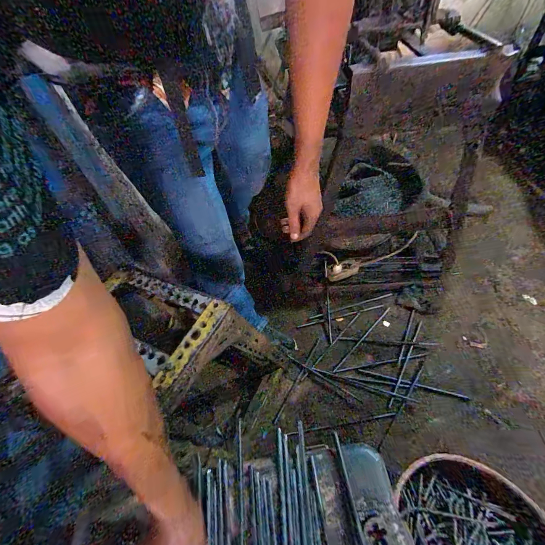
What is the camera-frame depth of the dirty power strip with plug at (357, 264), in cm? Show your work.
Edge pixels: (320, 253), (419, 233)
True size parallel to the image plane ≈ 38.7 cm
Size in pixels = √((419 - 320)² + (253 - 233)²) = 101 px
Focal length ≈ 290 px
Depth = focal length · true size / size in pixels = 290 · 38.7 / 101 = 111.1 cm
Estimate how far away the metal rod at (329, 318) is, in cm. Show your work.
Edge pixels: (327, 293), (330, 345)
True size parallel to the image plane ≈ 18.7 cm
Size in pixels = √((330 - 327)² + (345 - 293)²) = 52 px
Depth = focal length · true size / size in pixels = 290 · 18.7 / 52 = 104.3 cm
